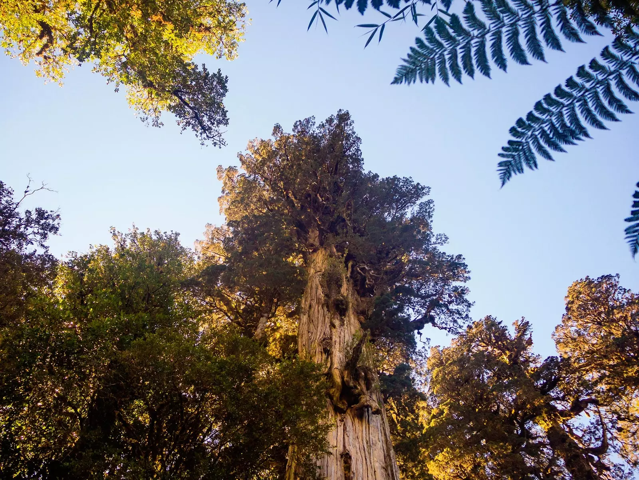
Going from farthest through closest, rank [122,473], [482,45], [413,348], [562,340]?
1. [562,340]
2. [413,348]
3. [122,473]
4. [482,45]

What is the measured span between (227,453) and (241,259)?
805cm

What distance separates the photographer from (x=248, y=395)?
14.8ft

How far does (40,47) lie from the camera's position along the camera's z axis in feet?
30.5

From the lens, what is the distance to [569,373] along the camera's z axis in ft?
39.6

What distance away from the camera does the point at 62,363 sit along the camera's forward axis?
4445 mm

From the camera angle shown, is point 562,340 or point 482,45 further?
point 562,340

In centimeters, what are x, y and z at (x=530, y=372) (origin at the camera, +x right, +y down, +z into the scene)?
(835, 522, 1311)

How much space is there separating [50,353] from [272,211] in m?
10.5

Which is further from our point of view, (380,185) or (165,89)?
(380,185)

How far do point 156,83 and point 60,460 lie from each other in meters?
9.61

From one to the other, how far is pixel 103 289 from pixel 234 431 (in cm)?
402

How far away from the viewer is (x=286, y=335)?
11.9m

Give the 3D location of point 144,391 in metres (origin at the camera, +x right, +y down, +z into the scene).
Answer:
(-2.50, 2.16, 4.73)

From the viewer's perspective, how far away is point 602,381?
1165 centimetres

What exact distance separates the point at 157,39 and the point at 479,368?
1548 centimetres

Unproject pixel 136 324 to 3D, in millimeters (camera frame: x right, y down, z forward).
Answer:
(-3220, 1485, 5824)

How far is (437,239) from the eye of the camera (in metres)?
14.6

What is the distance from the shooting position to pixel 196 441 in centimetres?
454

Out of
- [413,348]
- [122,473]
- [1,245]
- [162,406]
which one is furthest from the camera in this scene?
[413,348]

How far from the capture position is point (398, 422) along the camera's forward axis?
39.8ft

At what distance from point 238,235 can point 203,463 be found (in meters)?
9.93
